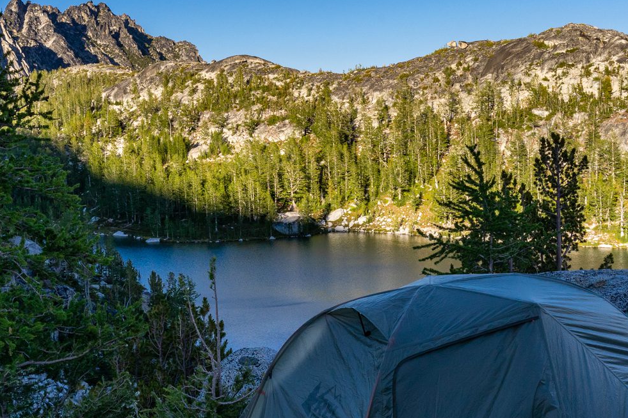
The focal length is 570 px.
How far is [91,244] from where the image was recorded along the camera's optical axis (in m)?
12.2

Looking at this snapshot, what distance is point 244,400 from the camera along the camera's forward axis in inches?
330

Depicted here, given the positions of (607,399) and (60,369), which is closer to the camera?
(607,399)

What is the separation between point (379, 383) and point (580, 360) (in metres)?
1.79

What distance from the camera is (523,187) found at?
22793 millimetres

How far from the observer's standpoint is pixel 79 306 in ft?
40.2

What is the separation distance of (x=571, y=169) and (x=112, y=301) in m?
30.1

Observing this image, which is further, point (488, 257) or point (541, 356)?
point (488, 257)

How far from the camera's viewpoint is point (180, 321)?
60.3ft

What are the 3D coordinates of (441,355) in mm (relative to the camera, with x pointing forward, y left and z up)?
(4699, -1079, -1258)

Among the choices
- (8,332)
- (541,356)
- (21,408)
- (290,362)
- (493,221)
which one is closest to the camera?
(541,356)

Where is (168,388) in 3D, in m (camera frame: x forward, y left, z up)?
(8.52, 2.21, -2.78)

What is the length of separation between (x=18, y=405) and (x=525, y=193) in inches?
761

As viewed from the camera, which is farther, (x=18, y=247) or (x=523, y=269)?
(x=523, y=269)

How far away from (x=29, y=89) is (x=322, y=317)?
36.2ft

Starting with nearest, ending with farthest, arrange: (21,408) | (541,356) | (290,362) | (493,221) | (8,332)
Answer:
1. (541,356)
2. (290,362)
3. (8,332)
4. (21,408)
5. (493,221)

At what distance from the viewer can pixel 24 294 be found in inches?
461

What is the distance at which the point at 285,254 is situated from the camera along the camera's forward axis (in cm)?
7684

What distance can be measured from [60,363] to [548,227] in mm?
17855

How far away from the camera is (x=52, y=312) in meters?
11.4

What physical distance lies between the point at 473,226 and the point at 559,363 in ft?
49.4

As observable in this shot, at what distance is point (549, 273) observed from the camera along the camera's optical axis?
38.9ft

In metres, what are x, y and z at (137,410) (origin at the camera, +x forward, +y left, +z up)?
(9.95, 3.15, -3.65)
